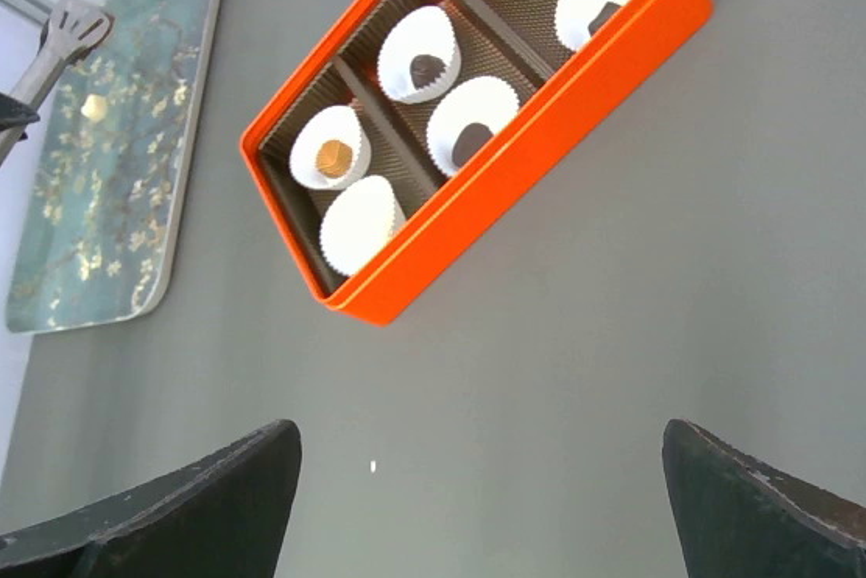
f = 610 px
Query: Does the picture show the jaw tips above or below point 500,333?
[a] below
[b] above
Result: a
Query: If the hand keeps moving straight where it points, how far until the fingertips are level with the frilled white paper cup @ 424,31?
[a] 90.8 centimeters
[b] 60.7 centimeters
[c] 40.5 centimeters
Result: c
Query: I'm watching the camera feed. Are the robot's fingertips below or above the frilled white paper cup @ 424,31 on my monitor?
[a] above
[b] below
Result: b
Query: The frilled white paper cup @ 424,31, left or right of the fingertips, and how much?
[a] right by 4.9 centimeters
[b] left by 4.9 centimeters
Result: b
